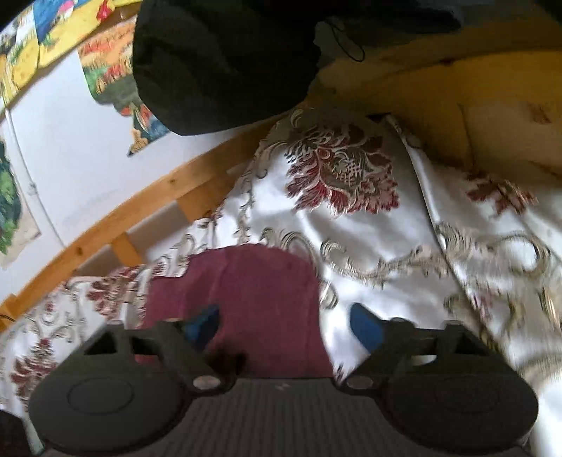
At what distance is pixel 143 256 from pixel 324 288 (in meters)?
0.477

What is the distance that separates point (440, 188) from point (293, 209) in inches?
6.63

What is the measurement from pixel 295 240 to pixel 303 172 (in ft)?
0.303

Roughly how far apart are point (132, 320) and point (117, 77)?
0.541 metres

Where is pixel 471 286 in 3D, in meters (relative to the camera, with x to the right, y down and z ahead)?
(0.135, 0.030, 0.150)

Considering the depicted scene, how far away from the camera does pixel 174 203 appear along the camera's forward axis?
0.531 m

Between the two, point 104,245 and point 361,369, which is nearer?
point 361,369

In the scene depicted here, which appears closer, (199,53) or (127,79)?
(199,53)

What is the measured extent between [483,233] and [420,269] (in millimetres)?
70

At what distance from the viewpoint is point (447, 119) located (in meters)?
0.249

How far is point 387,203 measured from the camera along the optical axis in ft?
0.896

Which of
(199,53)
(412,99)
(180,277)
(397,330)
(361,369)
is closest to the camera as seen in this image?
(361,369)

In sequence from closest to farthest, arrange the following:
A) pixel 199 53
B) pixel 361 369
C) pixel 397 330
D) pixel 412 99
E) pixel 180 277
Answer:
pixel 361 369 → pixel 397 330 → pixel 199 53 → pixel 412 99 → pixel 180 277

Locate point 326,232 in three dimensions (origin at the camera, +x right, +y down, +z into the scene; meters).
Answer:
(0.045, -0.013, 0.267)

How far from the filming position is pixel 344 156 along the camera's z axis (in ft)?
1.049

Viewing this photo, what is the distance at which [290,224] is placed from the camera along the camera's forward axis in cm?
30.0

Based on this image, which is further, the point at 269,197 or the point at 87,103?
the point at 87,103

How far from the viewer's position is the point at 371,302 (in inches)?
8.13

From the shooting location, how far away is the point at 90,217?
1.697ft

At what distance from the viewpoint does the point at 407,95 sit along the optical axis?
282 mm

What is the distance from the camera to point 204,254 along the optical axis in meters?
0.363

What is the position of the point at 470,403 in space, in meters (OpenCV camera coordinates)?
(0.045, 0.038, 0.041)

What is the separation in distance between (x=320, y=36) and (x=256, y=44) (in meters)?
0.113
